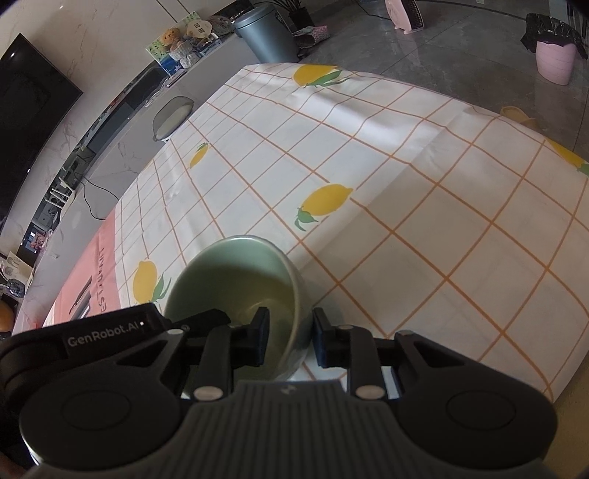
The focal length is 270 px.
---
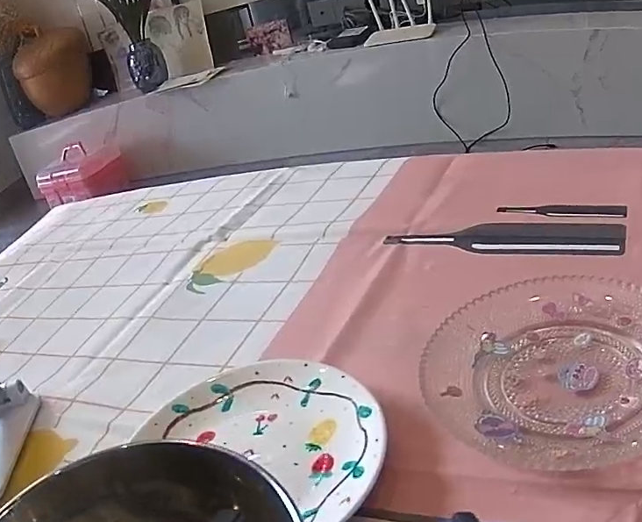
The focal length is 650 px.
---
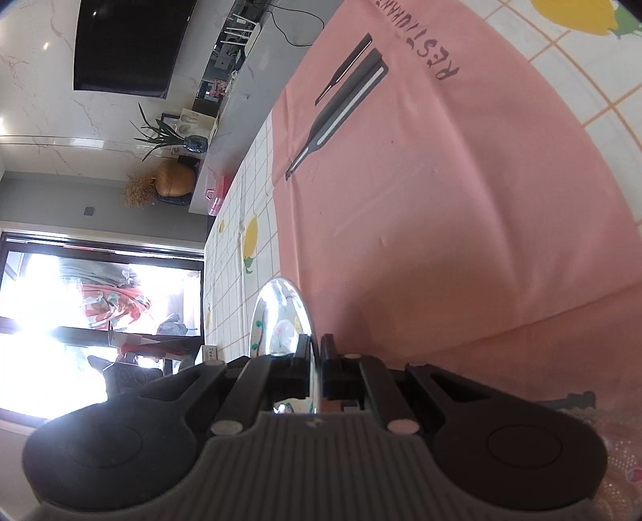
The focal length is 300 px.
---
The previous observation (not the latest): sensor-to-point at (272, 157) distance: 203.0 centimetres
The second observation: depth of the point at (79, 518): 16.5 centimetres
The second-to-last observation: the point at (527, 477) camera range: 26.7 centimetres
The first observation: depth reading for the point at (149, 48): 117.2 centimetres
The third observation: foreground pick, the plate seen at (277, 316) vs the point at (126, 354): The plate seen at (277, 316)
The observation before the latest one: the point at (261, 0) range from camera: 204.8 centimetres
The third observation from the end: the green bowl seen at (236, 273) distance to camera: 16.3 centimetres
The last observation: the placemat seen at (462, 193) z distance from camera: 14.0 centimetres
